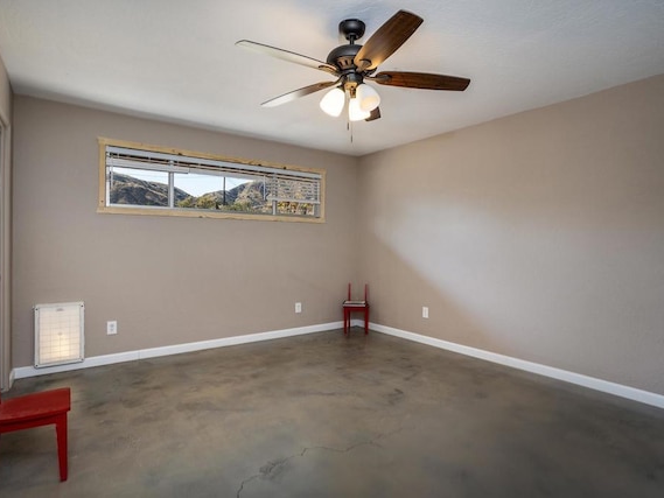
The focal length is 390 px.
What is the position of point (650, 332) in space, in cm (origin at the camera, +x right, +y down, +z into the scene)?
(234, 62, 275)

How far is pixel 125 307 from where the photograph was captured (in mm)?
3813

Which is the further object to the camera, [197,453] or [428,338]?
[428,338]

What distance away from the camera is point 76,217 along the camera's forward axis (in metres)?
3.60

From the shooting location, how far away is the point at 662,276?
2706 millimetres

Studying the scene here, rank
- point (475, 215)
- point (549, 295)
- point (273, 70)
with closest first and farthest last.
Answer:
point (273, 70)
point (549, 295)
point (475, 215)

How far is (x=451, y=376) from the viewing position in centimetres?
337

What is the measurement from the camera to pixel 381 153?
512 cm

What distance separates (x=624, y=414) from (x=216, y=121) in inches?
167

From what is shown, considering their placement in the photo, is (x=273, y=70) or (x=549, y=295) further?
(x=549, y=295)

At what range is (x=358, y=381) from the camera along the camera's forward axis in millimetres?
3253

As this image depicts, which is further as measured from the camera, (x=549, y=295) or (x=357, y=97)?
(x=549, y=295)

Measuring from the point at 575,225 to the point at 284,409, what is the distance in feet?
9.08

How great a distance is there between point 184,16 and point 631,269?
3477 millimetres

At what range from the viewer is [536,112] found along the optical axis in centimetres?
342

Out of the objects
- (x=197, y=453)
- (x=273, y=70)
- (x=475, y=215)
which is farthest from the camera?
(x=475, y=215)

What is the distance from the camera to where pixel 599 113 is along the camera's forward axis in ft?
9.86

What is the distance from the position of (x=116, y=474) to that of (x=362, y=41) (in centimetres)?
275

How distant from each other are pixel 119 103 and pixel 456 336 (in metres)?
3.99

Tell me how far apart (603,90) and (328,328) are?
12.7 feet

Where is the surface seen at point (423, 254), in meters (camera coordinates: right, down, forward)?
(1.08, 0.07, 4.54)

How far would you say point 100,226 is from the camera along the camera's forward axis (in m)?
3.71

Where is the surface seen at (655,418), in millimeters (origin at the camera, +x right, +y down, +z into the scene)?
(2186, 1143, 2526)
